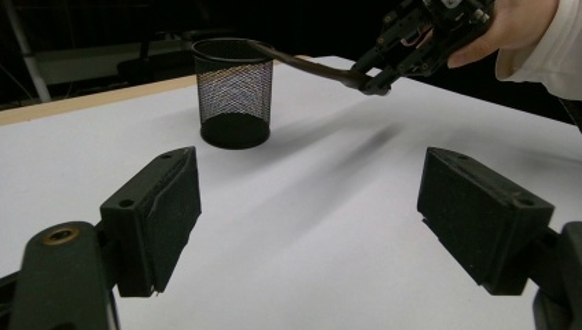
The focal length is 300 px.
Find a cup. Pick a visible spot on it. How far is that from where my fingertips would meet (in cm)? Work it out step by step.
Where the fingertips would meet: pixel (317, 170), depth: about 11.2 cm
Cup: pixel (234, 68), depth: about 27.9 cm
Forward = object depth - fingertip depth = 27.9 - 11.2 = 16.7 cm
Right of the fingertips: about -6.3 cm
Down from the fingertips: about -9.3 cm
Distance = sqrt(forward^2 + right^2 + down^2) = sqrt(16.7^2 + (-6.3)^2 + (-9.3)^2) = 20.1 cm
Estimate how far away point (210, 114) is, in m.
0.314
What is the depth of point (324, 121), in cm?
41.1
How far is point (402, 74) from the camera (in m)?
0.311
